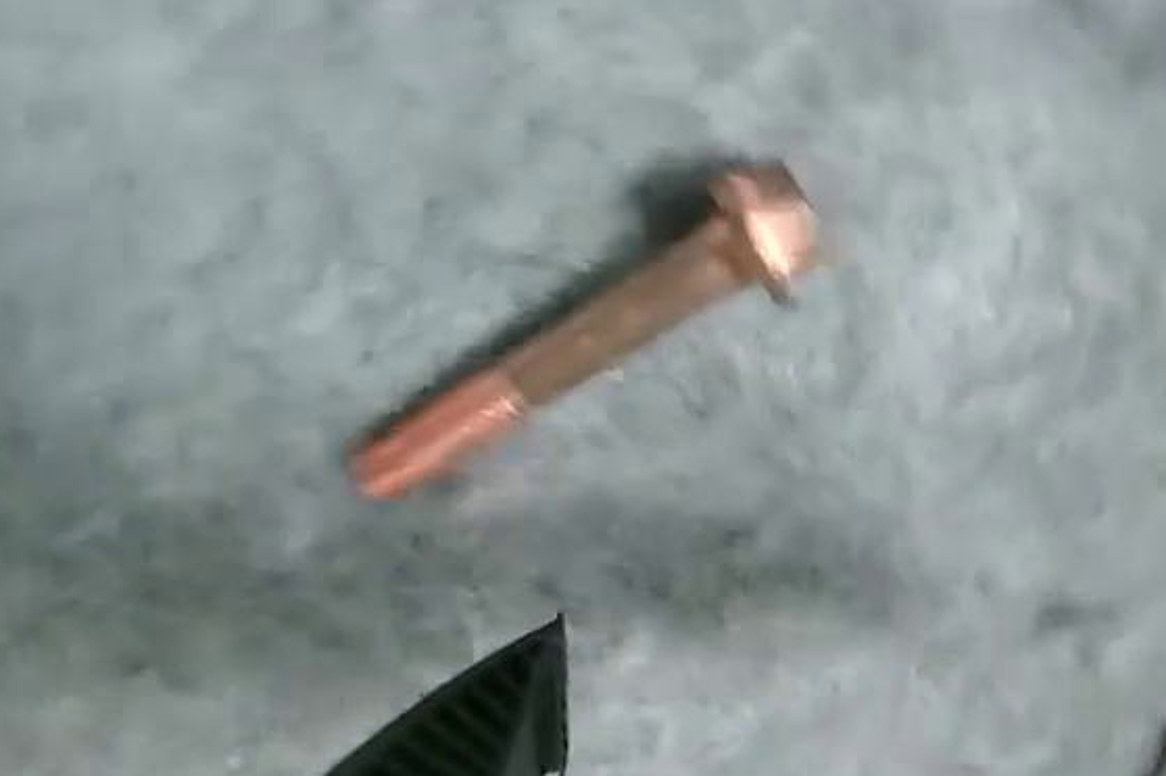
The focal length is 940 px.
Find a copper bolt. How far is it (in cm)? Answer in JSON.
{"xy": [756, 236], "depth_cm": 12.1}
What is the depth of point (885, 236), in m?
0.132
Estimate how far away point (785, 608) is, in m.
0.153
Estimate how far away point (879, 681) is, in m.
0.157
